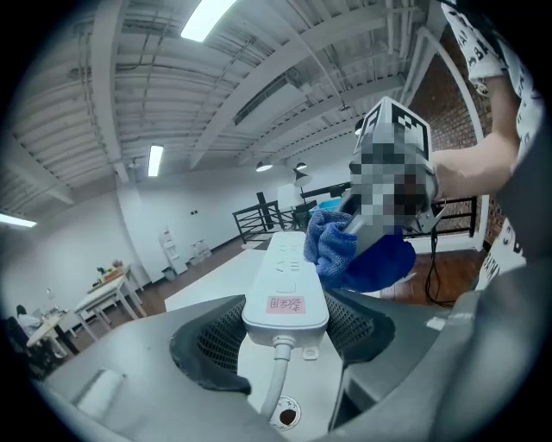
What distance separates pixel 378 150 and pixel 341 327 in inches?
6.58

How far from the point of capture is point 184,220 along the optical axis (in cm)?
320.6

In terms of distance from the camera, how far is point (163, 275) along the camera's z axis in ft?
8.40

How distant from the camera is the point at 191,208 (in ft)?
11.11

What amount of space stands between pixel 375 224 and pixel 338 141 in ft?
18.66

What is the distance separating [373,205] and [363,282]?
9.0 centimetres

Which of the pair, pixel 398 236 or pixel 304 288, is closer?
pixel 304 288

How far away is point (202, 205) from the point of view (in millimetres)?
3621

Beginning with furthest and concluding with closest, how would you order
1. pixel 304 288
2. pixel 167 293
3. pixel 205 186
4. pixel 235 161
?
pixel 235 161
pixel 205 186
pixel 167 293
pixel 304 288

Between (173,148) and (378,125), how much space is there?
3866 millimetres

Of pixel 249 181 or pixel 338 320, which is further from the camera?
pixel 249 181

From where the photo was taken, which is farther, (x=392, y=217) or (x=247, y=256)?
(x=247, y=256)

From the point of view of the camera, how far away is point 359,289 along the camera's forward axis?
0.13 meters

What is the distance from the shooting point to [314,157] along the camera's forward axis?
4.88 meters

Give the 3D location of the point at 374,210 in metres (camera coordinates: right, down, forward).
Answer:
(0.095, -0.012, 0.112)

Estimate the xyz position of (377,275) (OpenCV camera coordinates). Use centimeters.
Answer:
(11.5, 6.2, 12.4)

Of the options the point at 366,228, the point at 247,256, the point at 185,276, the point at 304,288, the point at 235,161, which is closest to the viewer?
the point at 304,288

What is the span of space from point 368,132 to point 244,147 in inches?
186.09

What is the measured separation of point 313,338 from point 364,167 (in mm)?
182

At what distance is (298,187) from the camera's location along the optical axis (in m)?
0.98

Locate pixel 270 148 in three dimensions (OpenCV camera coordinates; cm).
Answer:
(-32.1, -282.6, 452.3)

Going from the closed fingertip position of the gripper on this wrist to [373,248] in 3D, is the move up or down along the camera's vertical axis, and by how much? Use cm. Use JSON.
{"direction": "up", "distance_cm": 2.5}

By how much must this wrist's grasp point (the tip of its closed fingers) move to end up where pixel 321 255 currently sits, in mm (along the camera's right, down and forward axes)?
(34, -20, 14)

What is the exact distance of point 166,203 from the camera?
2852 mm

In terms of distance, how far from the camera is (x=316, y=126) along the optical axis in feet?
12.11

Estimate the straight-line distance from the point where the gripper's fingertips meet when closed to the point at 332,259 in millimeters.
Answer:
47

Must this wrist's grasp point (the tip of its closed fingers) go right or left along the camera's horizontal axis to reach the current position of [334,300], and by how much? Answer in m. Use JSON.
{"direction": "right", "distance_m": 0.029}
